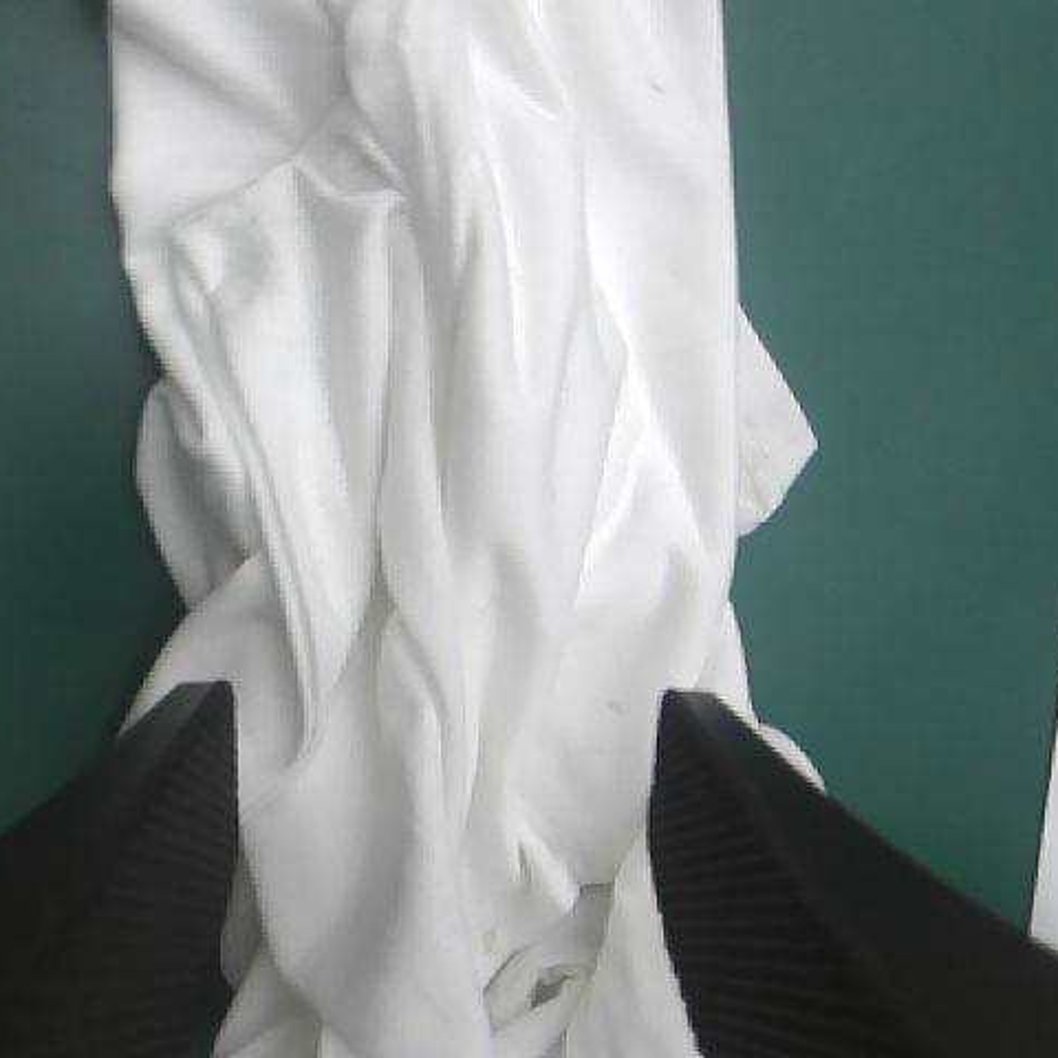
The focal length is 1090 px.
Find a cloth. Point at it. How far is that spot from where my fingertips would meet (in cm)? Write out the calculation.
Where the fingertips would meet: at (445, 764), depth ≈ 12.2 cm
Cloth: at (472, 419), depth ≈ 23.7 cm
Ahead = object depth - fingertip depth = 23.7 - 12.2 = 11.5 cm
Right of the fingertips ≈ 0.7 cm
Down from the fingertips ≈ -4.5 cm
Straight-line distance = √(ahead² + right² + down²) = √(11.5² + 0.7² + (-4.5)²) = 12.4 cm
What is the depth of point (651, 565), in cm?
28.3
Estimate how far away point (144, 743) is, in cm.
10.1
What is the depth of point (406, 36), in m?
0.25
